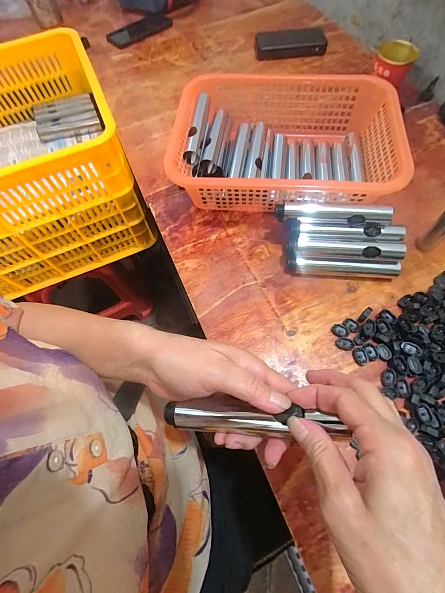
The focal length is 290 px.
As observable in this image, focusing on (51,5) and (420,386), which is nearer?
(420,386)

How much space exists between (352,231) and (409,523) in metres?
0.335

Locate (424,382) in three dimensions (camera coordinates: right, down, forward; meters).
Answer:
(0.237, 0.101, 0.336)

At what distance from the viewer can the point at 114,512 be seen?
0.213 m

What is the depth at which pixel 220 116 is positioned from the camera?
0.491m

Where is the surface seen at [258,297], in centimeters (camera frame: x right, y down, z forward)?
(5.2, 0.2, 40.8)

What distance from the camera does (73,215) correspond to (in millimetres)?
584

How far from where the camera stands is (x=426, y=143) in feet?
1.683

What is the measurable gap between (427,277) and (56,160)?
1.956 ft

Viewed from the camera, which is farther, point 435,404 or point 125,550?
point 435,404

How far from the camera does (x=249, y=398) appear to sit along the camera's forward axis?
0.678 ft

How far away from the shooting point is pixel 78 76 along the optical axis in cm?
70.1

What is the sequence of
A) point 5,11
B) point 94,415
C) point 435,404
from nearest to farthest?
point 94,415 < point 435,404 < point 5,11

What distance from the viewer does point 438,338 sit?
1.171 feet

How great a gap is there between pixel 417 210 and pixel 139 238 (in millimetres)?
576

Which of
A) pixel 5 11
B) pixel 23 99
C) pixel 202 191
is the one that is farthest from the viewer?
pixel 5 11

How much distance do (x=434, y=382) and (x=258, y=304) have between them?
22.6 cm

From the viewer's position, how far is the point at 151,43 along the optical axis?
2.314 ft

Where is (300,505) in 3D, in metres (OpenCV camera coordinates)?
(0.082, 0.220, 0.301)

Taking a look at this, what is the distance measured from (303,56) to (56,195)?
0.604 metres

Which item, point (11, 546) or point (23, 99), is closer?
point (11, 546)

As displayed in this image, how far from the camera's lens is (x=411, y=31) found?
55.6 cm

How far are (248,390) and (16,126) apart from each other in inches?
34.90
